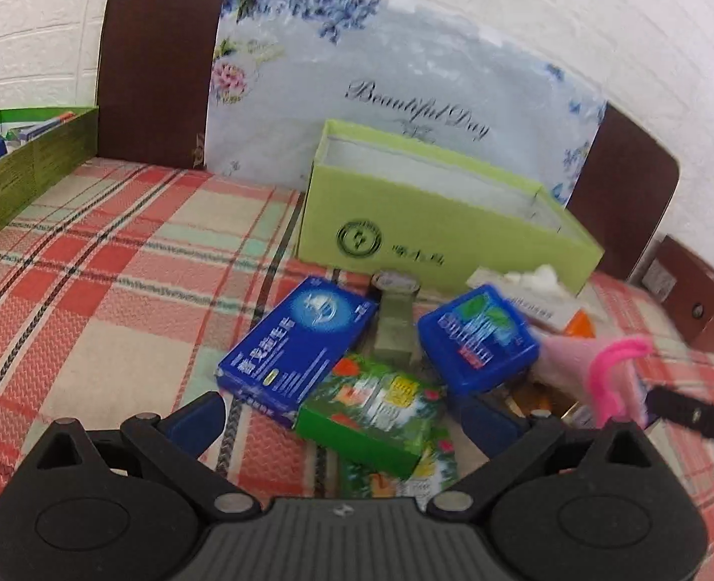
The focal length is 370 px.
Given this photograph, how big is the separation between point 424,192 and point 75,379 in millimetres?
266

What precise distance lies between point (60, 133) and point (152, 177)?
0.133 m

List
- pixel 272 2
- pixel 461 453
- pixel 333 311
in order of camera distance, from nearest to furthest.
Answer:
pixel 461 453, pixel 333 311, pixel 272 2

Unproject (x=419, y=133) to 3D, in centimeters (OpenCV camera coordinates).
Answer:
(7.3, -18.1, 40.1)

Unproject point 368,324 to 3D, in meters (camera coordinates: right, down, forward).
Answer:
(0.007, 0.023, 0.249)

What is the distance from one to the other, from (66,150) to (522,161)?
558 millimetres

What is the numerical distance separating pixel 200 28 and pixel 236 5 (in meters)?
0.048

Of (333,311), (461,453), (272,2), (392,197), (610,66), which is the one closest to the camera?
(461,453)

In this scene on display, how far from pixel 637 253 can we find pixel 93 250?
73.6 cm

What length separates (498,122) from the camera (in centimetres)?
39.0

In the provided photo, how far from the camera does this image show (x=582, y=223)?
0.471 meters

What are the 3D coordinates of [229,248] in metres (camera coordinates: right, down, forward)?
(-0.106, -0.035, 0.296)

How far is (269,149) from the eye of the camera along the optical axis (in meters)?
0.408

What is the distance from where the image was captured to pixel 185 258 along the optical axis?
27.3 centimetres

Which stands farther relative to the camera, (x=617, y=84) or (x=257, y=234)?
(x=617, y=84)

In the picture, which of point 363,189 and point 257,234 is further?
point 257,234

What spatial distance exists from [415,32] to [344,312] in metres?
0.314

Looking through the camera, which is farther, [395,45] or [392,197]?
[395,45]

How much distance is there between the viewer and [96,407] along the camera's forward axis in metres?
0.159

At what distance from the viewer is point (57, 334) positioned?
18.0cm

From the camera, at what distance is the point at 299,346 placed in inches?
8.48

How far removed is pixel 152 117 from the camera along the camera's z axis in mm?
370

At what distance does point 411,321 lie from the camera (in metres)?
0.242
